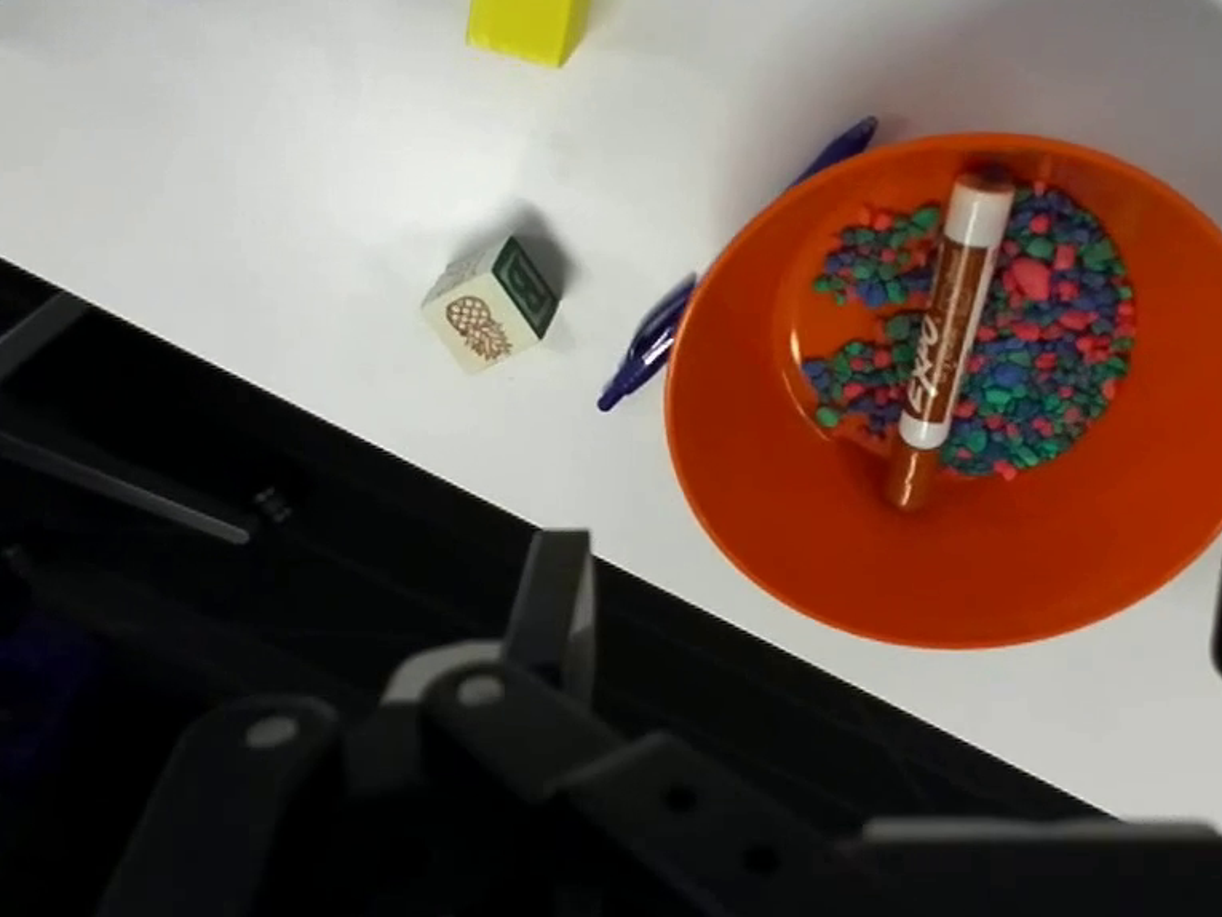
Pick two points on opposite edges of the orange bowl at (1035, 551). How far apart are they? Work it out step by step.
Physical span ~ 16.5 cm
Edge pixels: (972, 136), (972, 646)
Span in pixels = 646 - 136 = 510 px
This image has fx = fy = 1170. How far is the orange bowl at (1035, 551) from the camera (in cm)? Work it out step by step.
Distance = focal length * physical span / span in pixels = 1170 * 16.5 / 510 = 37.9 cm
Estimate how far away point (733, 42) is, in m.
0.359
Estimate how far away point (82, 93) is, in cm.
38.8
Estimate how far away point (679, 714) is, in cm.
150.7
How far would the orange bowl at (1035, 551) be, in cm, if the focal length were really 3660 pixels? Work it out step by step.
Distance = focal length * physical span / span in pixels = 3660 * 16.5 / 510 = 118.4 cm
